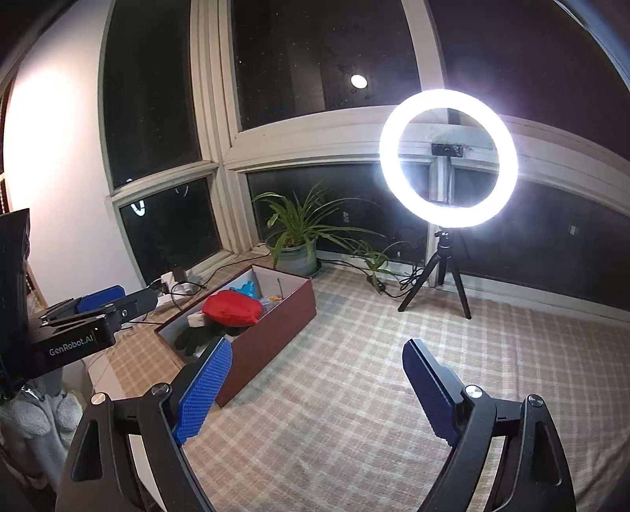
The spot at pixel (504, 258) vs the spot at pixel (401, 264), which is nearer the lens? spot at pixel (504, 258)
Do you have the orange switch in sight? no
